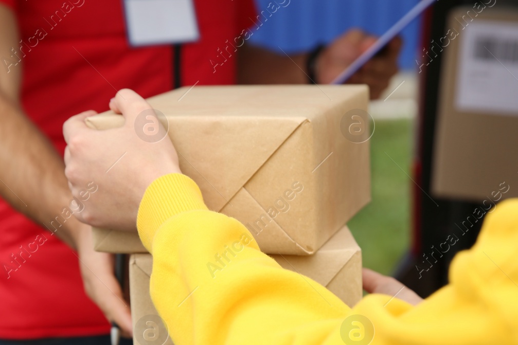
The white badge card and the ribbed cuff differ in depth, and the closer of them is the ribbed cuff.
